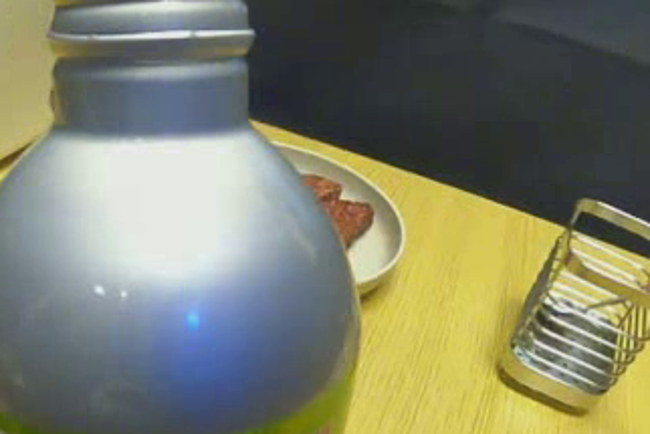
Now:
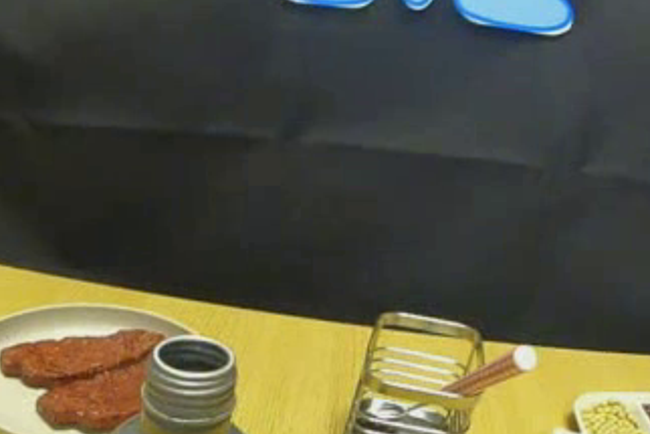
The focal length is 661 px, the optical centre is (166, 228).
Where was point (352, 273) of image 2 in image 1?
[532, 164]
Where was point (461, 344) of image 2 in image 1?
[646, 250]
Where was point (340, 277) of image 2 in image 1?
[520, 165]
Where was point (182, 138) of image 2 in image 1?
out of view
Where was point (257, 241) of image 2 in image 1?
[438, 117]
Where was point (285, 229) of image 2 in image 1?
[470, 109]
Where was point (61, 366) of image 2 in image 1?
hidden
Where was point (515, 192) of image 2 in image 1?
out of view
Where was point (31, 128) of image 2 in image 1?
out of view
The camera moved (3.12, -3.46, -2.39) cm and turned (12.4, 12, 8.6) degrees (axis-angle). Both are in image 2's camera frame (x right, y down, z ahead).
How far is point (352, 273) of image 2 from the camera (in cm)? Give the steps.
Same point in image 1: (532, 164)
Lens distortion: too large to triangulate
Estimated depth ≈ 71.0 cm
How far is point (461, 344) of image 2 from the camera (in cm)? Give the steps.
Same point in image 1: (646, 250)
Lens distortion: too large to triangulate
Estimated depth ≈ 39.9 cm
